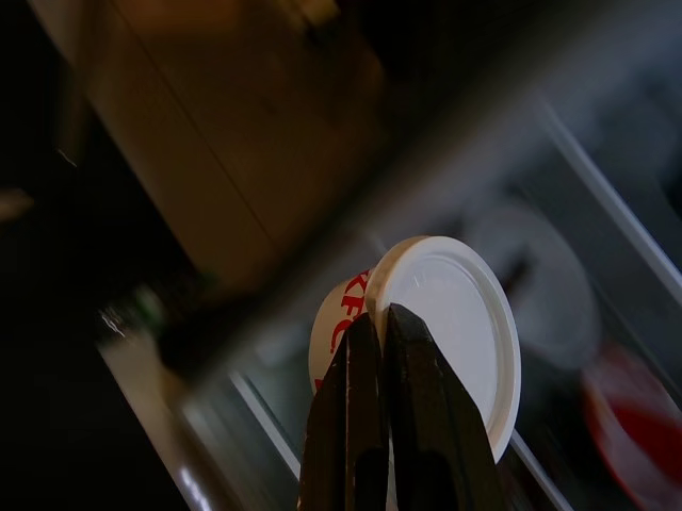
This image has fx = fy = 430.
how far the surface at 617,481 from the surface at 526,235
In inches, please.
about 8.8 inches

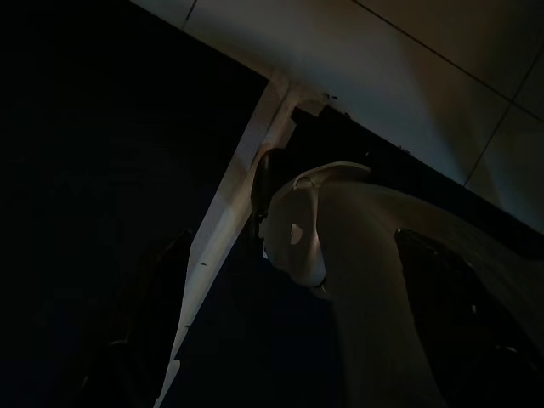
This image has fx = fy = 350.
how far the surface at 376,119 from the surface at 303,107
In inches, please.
about 5.5 inches

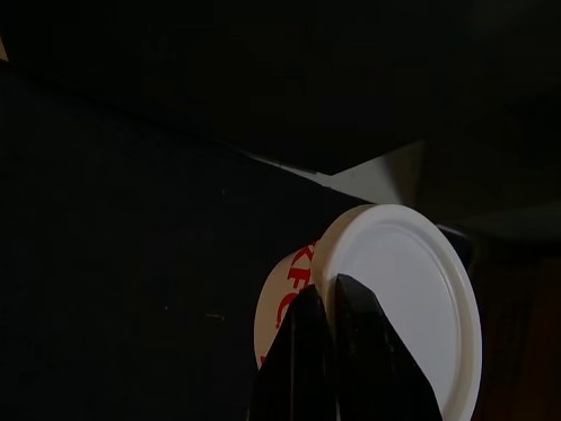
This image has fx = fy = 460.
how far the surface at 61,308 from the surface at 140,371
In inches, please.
about 5.8 inches

